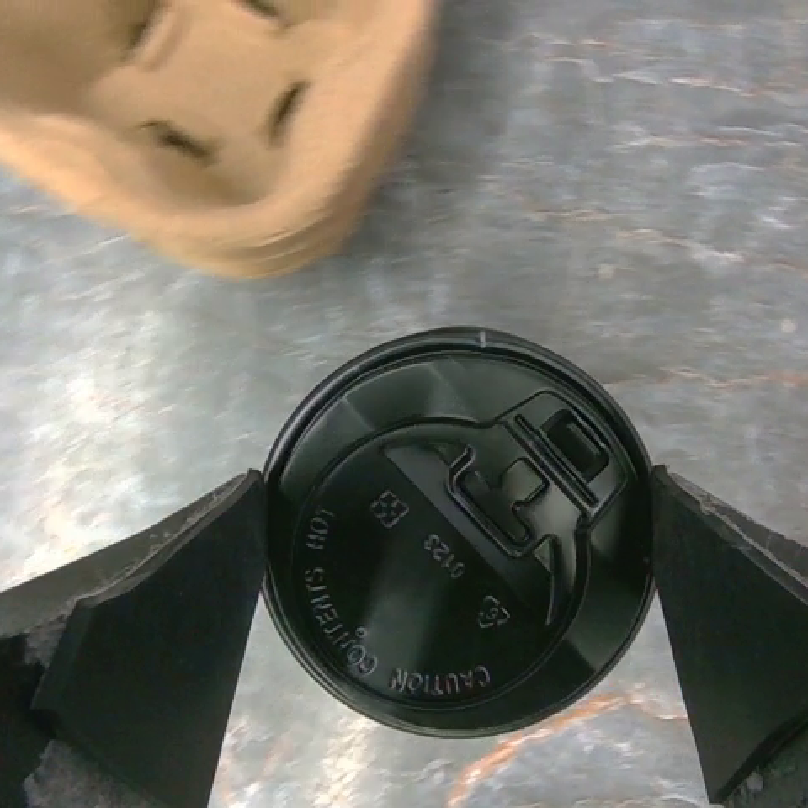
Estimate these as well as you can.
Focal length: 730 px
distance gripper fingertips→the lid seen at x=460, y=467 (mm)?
Roughly 6 mm.

